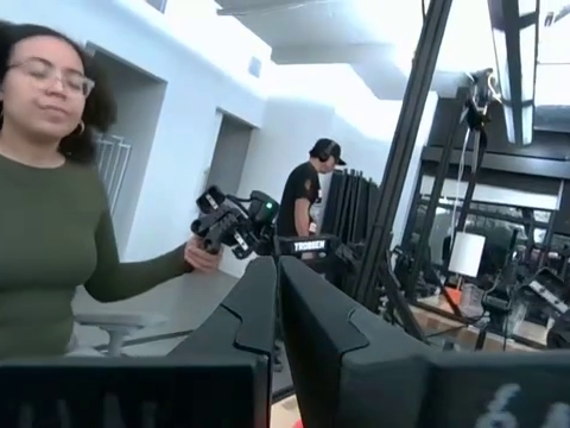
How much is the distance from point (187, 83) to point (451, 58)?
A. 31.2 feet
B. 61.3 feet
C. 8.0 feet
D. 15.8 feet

C.

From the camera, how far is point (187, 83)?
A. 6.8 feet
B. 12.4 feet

B.

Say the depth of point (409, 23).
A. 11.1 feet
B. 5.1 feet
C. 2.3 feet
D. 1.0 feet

A.

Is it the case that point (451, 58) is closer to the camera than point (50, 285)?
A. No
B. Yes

A.

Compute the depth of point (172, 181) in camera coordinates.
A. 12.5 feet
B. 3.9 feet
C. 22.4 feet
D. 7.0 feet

A.

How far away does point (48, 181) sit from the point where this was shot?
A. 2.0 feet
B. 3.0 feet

A.

